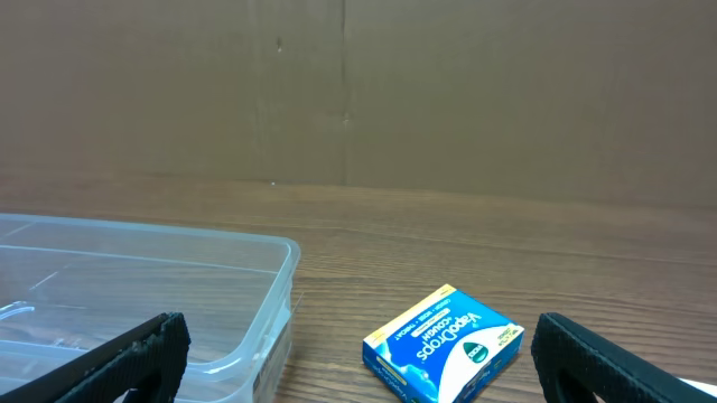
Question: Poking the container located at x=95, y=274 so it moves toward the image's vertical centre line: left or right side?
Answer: left

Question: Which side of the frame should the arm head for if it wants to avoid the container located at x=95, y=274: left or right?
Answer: right

